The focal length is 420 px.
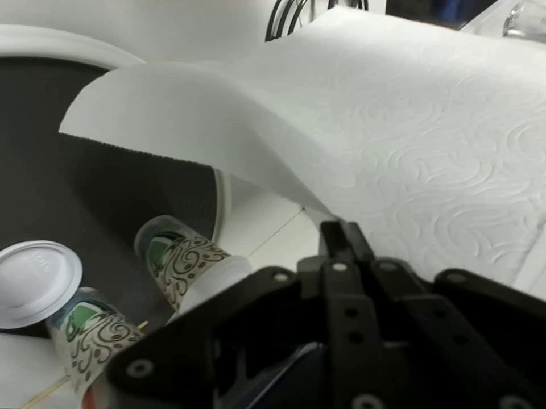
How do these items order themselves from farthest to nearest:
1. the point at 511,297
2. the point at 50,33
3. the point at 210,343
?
the point at 50,33, the point at 511,297, the point at 210,343

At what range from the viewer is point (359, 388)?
73mm

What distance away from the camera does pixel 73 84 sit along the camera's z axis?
0.34m

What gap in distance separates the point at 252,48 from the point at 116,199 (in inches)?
8.84

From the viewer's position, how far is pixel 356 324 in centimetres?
9.4

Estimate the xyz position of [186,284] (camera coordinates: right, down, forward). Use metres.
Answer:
(-0.082, 0.076, 0.394)

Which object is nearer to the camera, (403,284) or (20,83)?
(403,284)

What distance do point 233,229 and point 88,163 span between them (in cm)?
27.5

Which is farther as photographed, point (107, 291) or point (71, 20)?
point (107, 291)

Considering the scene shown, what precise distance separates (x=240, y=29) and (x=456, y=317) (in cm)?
41.7

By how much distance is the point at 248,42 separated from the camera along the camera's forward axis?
464 millimetres

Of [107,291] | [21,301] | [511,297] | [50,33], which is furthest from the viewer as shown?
[107,291]

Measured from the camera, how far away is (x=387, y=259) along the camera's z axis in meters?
0.13

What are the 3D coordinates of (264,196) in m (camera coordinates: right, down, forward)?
(-0.013, -0.012, 0.636)

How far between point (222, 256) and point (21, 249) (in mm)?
182

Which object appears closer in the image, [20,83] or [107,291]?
[20,83]

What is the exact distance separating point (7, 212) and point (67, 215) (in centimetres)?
5.4

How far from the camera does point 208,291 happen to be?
1.252ft

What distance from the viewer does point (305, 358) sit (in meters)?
0.09

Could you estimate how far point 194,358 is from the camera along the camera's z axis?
0.290 ft

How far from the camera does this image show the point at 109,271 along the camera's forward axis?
462 millimetres

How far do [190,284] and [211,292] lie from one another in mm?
24

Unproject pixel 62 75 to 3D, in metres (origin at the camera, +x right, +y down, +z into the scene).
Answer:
(-0.167, -0.102, 0.326)
